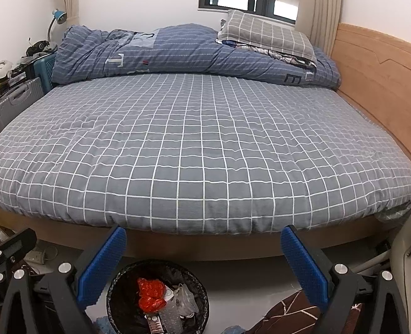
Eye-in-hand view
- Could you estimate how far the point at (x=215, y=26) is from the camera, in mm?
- 1156 millimeters.
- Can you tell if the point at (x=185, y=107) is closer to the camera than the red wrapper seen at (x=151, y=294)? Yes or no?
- No.
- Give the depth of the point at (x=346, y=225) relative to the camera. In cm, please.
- Its depth is about 44.4 centimeters.
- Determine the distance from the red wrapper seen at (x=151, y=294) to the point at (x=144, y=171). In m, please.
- Looks like 0.381 meters.
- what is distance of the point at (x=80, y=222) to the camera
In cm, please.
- Roughly 33.2 centimeters.
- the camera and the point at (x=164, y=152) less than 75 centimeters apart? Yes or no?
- Yes.
